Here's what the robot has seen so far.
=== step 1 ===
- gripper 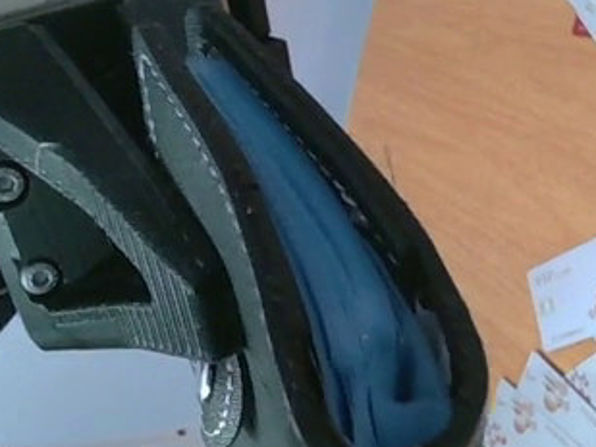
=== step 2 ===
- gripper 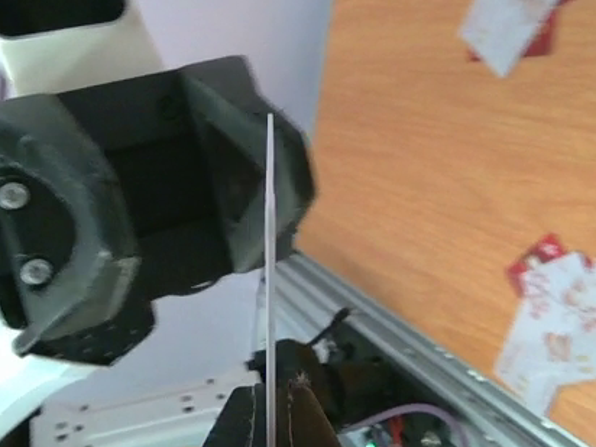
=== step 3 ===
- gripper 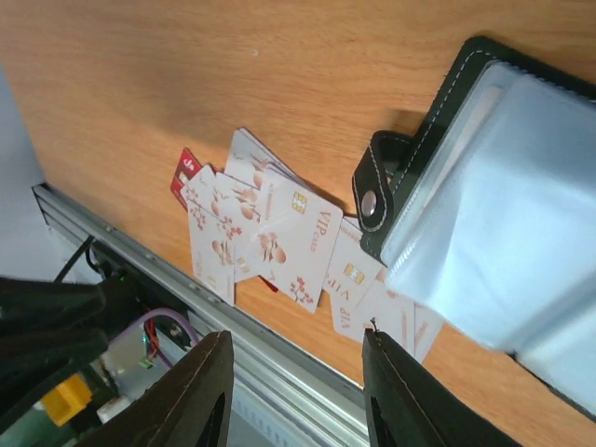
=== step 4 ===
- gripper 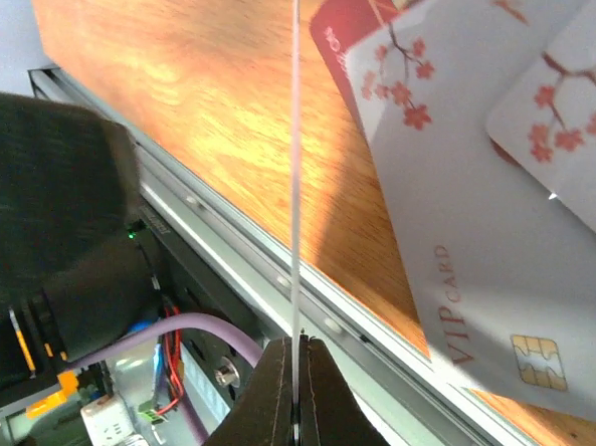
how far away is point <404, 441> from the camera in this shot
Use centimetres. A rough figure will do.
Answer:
12
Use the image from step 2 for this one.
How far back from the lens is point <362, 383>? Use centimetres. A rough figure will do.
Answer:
56
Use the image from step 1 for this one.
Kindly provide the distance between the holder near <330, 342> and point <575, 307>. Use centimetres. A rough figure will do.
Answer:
42
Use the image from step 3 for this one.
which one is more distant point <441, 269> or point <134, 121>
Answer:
point <134, 121>
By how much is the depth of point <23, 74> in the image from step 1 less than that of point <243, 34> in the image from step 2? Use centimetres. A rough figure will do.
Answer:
61
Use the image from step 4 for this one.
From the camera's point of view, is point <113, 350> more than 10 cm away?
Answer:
Yes.
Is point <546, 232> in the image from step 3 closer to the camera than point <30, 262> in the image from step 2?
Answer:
Yes.
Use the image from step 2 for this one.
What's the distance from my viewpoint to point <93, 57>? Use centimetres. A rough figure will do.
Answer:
17
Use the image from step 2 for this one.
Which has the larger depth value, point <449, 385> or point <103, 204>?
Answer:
point <449, 385>
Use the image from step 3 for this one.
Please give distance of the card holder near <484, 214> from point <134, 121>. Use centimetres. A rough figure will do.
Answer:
27
